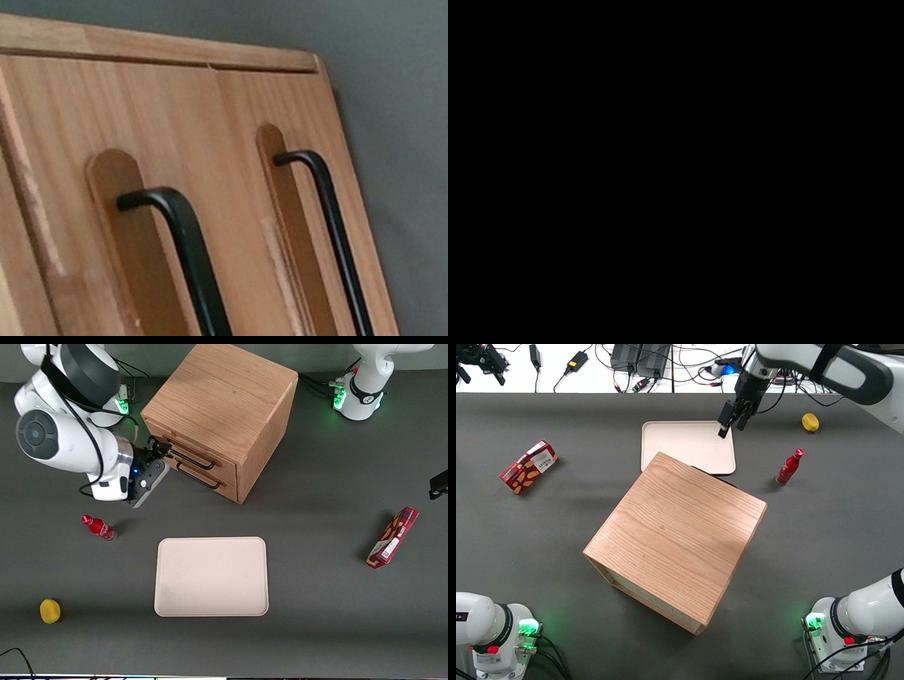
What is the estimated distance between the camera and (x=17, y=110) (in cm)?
26.2

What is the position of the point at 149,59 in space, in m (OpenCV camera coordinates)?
(-0.037, -0.056, 0.341)

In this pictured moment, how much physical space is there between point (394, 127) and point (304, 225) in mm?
133

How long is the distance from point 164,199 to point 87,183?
1.29 inches

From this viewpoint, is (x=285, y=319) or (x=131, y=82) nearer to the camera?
(x=131, y=82)

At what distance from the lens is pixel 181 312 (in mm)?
297

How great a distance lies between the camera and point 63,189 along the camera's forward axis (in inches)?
10.59

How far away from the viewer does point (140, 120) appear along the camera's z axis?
317 millimetres

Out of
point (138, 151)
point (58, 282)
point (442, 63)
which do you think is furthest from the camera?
point (442, 63)

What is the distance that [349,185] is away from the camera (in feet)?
1.66

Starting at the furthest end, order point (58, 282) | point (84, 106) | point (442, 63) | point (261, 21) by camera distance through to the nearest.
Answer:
point (261, 21) → point (442, 63) → point (84, 106) → point (58, 282)

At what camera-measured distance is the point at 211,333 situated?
0.27m

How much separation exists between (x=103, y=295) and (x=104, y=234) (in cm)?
2.6

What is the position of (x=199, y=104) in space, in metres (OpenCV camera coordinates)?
(-0.013, -0.035, 0.362)

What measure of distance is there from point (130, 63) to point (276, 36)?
0.815 ft

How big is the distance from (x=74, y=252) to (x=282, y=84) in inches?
9.25

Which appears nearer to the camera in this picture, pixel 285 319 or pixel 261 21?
pixel 285 319

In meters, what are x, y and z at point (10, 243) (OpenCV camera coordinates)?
(-0.078, 0.029, 0.247)

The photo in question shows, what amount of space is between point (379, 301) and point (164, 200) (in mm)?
286

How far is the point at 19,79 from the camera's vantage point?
0.876 feet

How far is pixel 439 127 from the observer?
1.554 feet

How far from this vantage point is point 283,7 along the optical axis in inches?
21.18

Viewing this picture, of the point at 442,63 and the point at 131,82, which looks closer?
the point at 131,82
